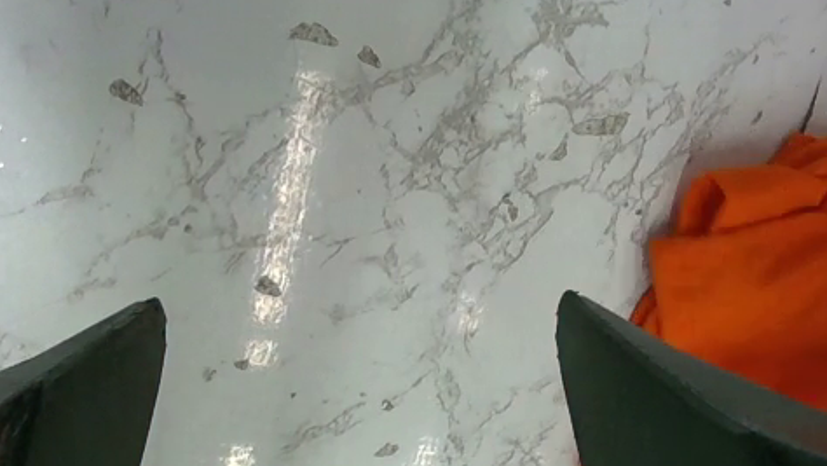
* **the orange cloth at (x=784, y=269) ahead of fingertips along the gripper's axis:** 9.6cm.
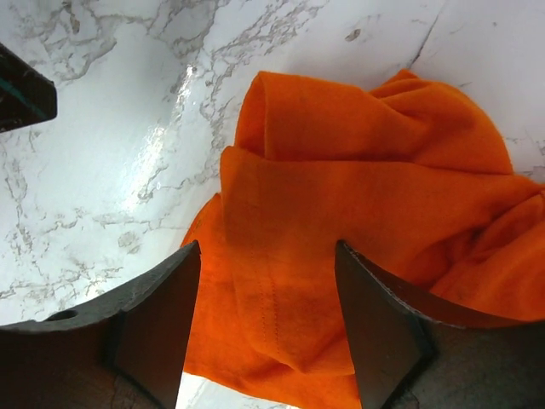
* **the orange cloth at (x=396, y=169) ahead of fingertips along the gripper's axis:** 1.8cm.
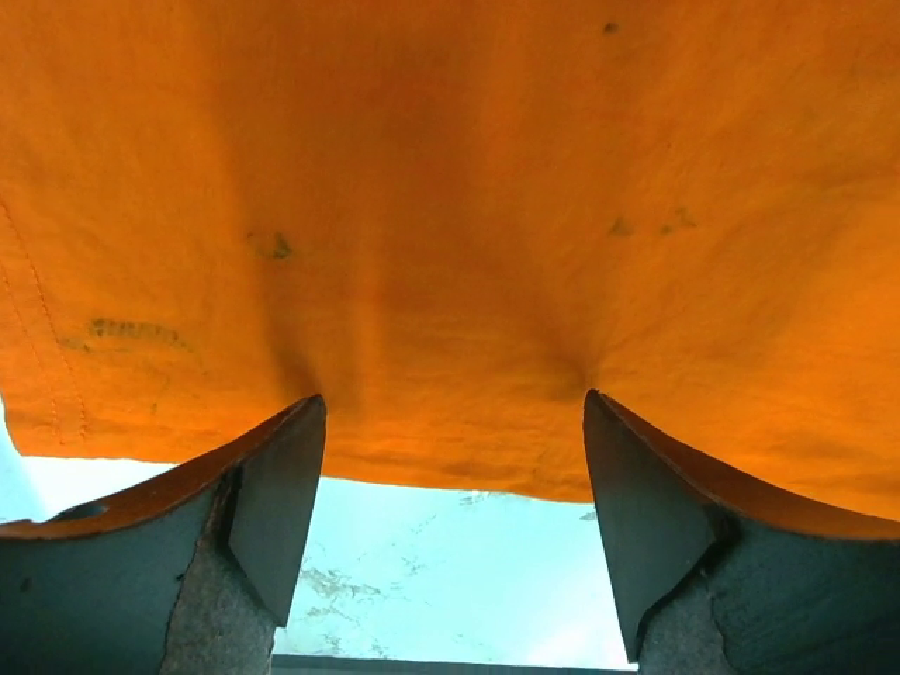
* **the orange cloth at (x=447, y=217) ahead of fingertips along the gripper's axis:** 1.6cm.
